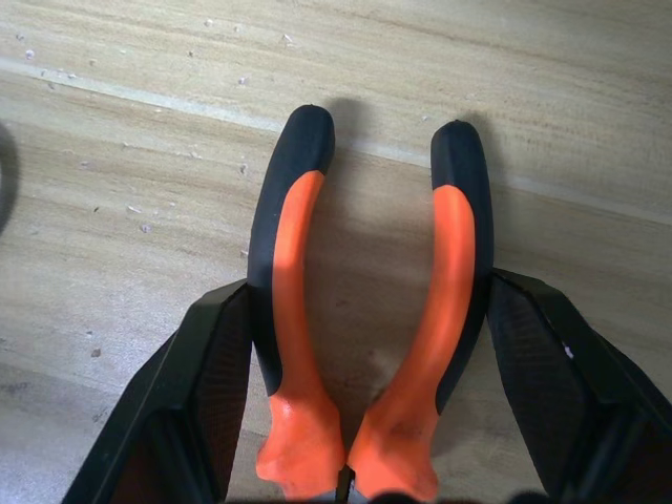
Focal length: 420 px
How far is the pliers located at [447, 289] from where the picture was taken, in m? Reply in plain English. The pliers located at [447, 289] sit about 0.092 meters away.
The spot at pixel [273, 442] vs the table located at [125, 158]: is the first one nearer the camera? True or false? True.
Tell me the distance from the camera to the spot at pixel [203, 93]. Report lengths in m. Reply in plain English. 0.117 meters, roughly.
Compare the depth of the spot at pixel [25, 35] and the spot at pixel [310, 422]. Which is farther? Reply in plain English. I think the spot at pixel [25, 35].
how far apart the table located at [125, 158] and the pliers located at [447, 289]
Report lengths in m. Reply in plain English. Roughly 0.094 meters.
